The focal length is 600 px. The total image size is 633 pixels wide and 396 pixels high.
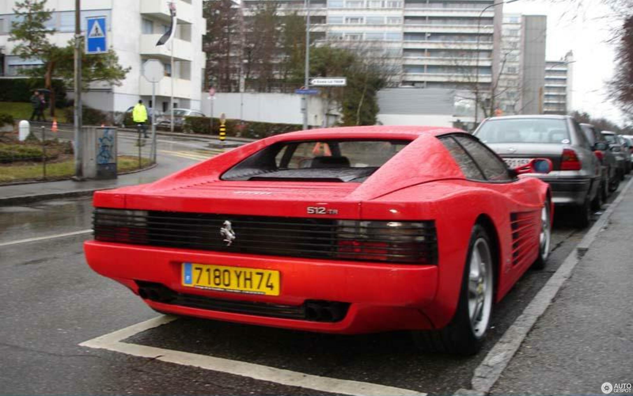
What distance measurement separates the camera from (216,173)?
4.25 m

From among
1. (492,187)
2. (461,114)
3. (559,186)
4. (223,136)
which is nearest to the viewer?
(492,187)

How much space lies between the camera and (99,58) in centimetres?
3425

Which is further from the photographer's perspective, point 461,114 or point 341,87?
point 461,114

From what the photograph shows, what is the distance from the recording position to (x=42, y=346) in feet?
12.0

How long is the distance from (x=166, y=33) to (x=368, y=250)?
42194mm

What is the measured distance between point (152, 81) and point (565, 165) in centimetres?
1272

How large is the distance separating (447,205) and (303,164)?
1.62 metres

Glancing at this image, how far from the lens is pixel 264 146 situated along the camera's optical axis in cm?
453

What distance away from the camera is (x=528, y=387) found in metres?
3.00

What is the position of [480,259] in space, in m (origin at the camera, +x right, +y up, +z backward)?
(0.99, -0.37, -3.62)

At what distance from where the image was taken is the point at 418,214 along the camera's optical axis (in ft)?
9.55

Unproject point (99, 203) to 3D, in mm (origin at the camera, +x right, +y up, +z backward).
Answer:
(-1330, -36, -3660)

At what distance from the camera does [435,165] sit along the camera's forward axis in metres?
3.64

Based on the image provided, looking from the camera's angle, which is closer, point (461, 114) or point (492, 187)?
point (492, 187)

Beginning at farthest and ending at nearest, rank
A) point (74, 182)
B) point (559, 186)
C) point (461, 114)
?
1. point (461, 114)
2. point (74, 182)
3. point (559, 186)

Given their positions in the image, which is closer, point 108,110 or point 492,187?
point 492,187

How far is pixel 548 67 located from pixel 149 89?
32.8 meters

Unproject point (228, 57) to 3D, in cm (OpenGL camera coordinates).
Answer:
(-955, 1525, -6488)

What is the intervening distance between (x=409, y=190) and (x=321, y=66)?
167ft

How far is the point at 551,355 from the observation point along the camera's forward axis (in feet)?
11.3

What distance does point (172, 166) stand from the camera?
1872 centimetres

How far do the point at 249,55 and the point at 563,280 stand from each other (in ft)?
199
